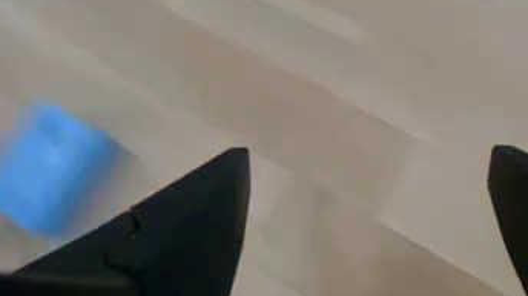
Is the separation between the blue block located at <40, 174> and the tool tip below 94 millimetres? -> No
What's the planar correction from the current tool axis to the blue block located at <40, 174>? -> Left by 152 millimetres and down by 70 millimetres
